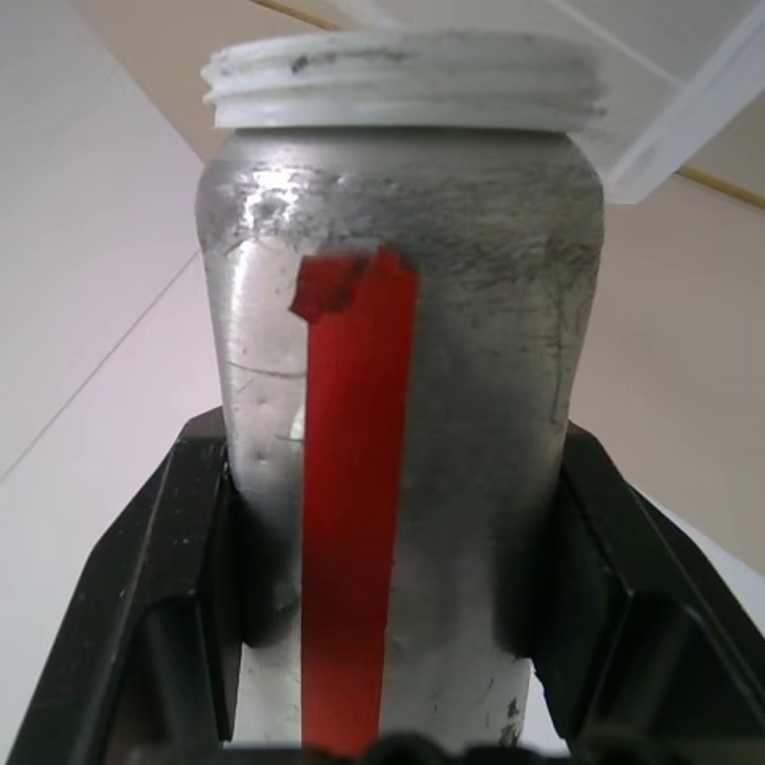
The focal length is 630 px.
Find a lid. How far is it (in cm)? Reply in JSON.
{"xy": [380, 78], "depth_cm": 5.7}
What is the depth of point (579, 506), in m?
0.07
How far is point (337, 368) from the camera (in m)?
0.06
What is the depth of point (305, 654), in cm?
7.1
